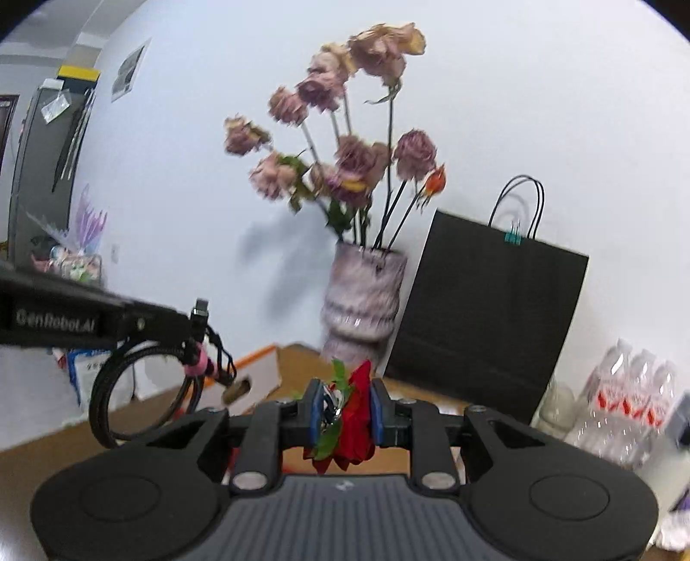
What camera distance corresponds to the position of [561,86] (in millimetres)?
374

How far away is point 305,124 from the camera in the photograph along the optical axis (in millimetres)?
634

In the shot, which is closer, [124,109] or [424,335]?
[424,335]

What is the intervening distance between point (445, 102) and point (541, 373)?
19.46 inches

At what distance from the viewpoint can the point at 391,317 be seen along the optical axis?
528 mm

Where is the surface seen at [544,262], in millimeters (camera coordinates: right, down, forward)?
(271, -66, 376)

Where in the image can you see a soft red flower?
[355, 414]

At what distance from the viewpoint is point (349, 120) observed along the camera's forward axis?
56.4cm

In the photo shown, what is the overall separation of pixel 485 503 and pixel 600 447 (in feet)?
1.982

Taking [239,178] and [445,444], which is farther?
[239,178]

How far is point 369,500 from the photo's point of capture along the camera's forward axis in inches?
1.99

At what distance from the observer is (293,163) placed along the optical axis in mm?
446

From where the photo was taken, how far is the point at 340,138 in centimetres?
37.8

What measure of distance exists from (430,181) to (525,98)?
1.113 ft

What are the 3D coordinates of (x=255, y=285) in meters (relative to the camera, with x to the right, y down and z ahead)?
(-0.221, -0.060, 0.763)

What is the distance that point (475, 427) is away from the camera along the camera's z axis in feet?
0.258

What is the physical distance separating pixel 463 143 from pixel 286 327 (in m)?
0.541

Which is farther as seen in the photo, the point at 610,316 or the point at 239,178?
the point at 239,178
